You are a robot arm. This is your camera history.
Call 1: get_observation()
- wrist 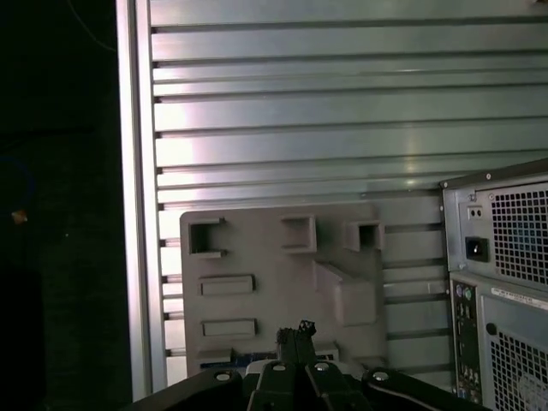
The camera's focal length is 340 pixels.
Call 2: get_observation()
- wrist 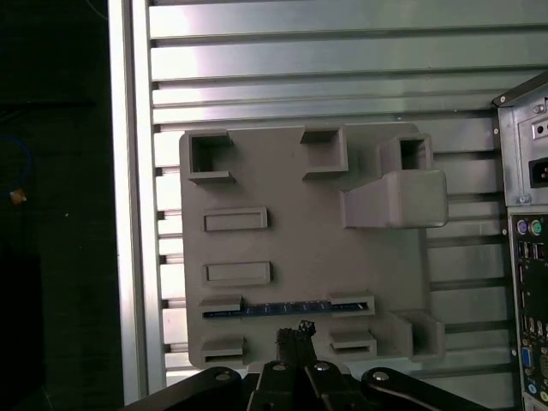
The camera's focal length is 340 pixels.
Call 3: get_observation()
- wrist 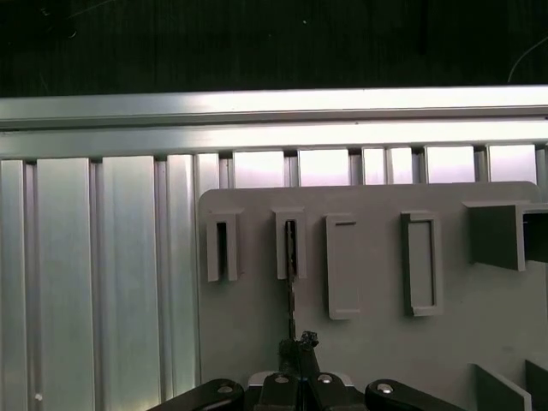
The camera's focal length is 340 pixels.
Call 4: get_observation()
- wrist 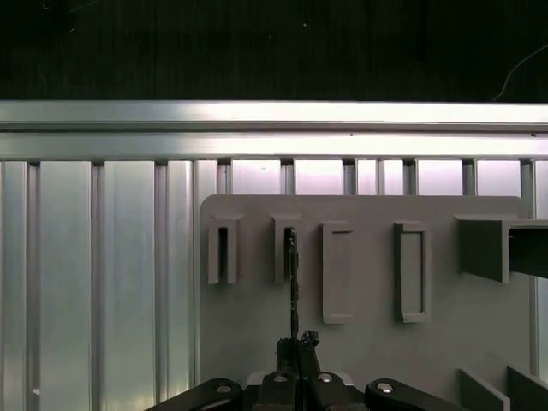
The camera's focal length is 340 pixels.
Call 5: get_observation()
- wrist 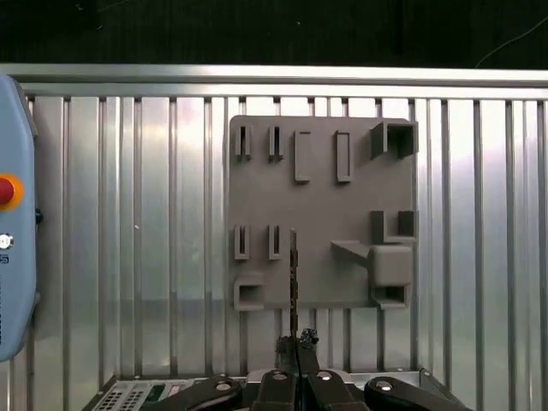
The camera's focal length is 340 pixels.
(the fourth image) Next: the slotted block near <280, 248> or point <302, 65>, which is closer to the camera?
the slotted block near <280, 248>
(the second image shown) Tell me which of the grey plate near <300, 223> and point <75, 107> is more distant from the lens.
point <75, 107>
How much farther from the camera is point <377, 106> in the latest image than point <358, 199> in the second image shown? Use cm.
15.0 centimetres
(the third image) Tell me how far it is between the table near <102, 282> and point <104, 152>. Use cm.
7.9 centimetres
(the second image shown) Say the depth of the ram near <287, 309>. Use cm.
28.0 centimetres
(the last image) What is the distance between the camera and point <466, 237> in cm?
39.7 centimetres
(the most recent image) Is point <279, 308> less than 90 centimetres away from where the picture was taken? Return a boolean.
true
